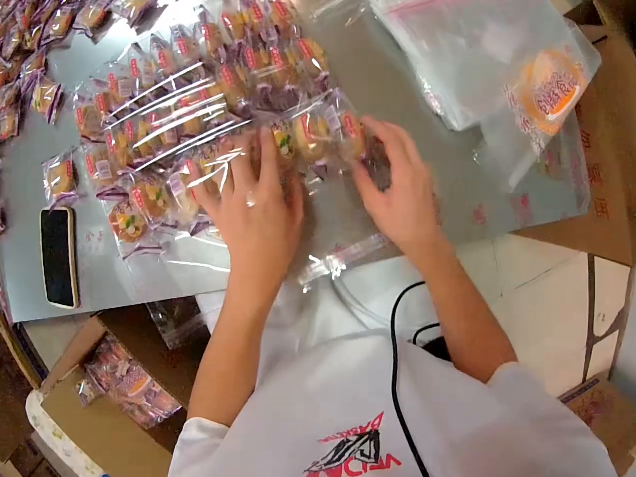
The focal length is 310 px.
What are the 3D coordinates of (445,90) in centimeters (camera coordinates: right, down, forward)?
(17.2, -20.1, 35.7)

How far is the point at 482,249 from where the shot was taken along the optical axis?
1.099 m

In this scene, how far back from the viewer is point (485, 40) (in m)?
0.348

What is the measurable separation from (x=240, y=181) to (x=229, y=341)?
16.8 centimetres

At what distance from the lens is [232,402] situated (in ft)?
1.031

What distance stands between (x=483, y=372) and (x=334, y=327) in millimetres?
224

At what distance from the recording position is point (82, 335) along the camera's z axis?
0.572 meters

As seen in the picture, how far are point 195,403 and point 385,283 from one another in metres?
0.321

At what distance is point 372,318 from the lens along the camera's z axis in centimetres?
44.2

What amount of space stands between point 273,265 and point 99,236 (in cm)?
30.8

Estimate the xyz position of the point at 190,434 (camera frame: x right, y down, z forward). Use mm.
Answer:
(-148, 225, 283)

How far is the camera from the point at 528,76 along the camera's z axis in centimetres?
35.3

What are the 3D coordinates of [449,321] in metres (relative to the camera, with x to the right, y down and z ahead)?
(0.154, 0.096, 0.330)

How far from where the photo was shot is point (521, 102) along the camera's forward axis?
357 mm

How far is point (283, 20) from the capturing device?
1.014ft

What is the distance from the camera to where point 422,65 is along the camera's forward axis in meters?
0.357
